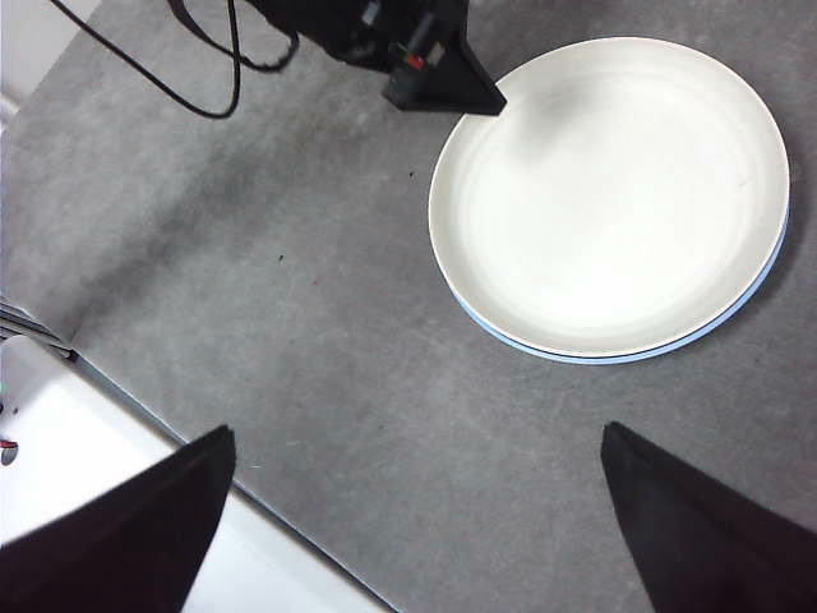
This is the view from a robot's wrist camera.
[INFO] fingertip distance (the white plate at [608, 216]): 28.4 cm.
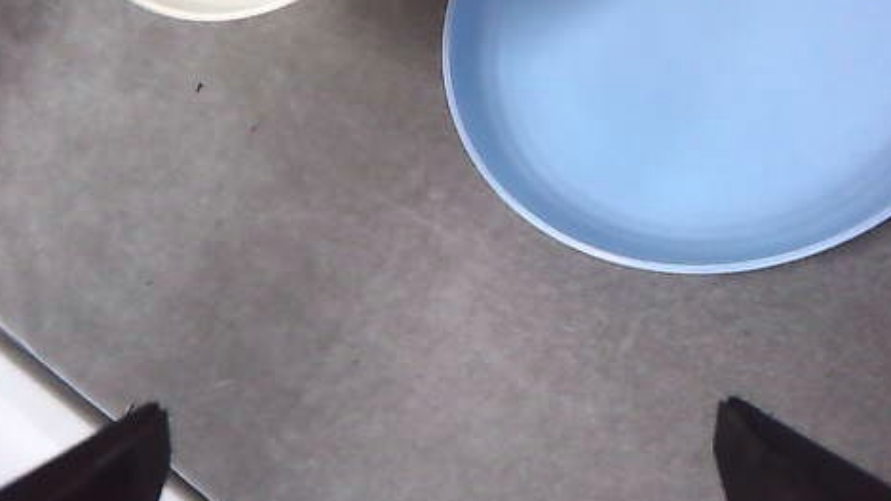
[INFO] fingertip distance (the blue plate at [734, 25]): 25.7 cm.
